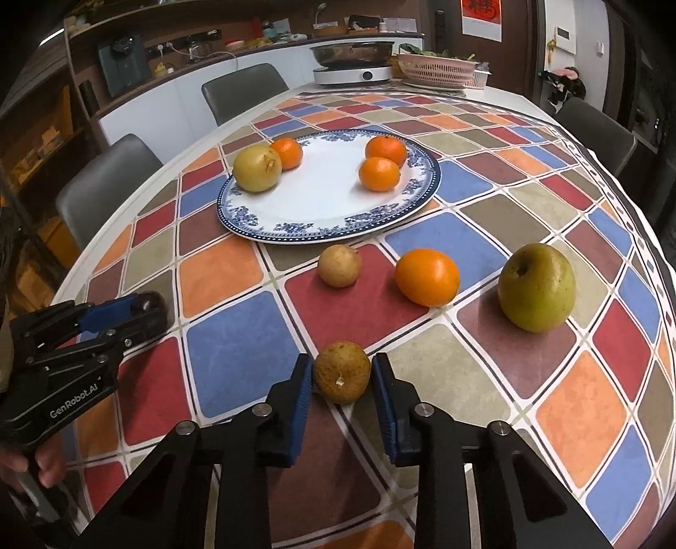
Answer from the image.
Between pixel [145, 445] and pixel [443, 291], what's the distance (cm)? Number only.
20.2
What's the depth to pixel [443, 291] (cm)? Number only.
12.9
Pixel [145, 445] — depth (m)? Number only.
0.106
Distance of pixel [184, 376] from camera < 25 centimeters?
yes
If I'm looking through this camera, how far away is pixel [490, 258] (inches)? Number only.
6.4
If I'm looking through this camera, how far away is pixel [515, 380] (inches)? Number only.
4.4
